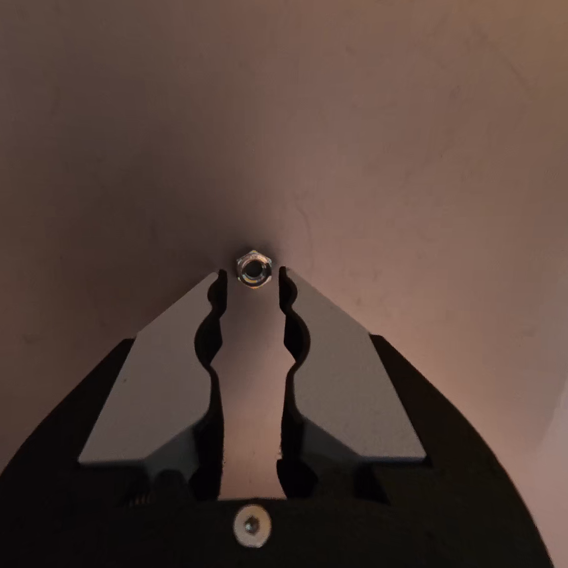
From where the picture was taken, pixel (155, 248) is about 6.0 in away.
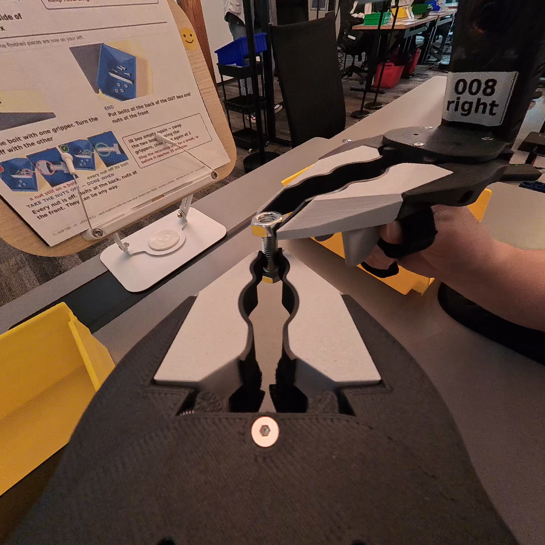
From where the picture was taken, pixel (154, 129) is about 12.7 in away.
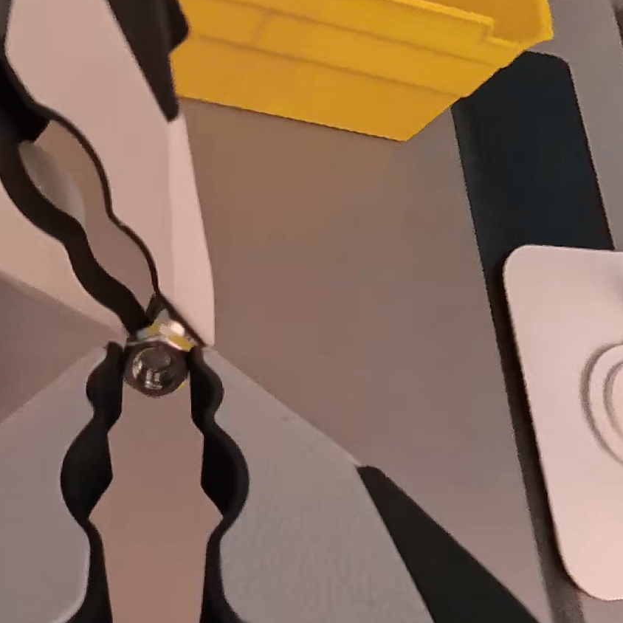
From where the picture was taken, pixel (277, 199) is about 15.0 in away.
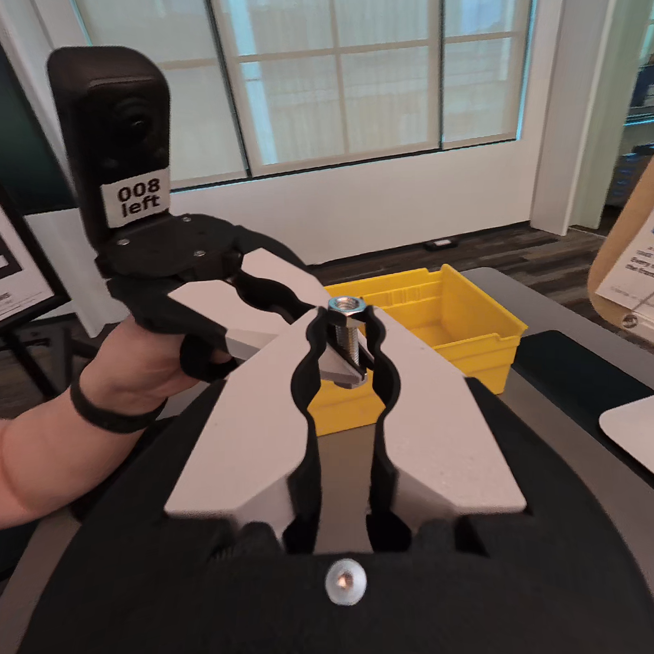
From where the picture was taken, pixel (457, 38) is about 100.2 in away.
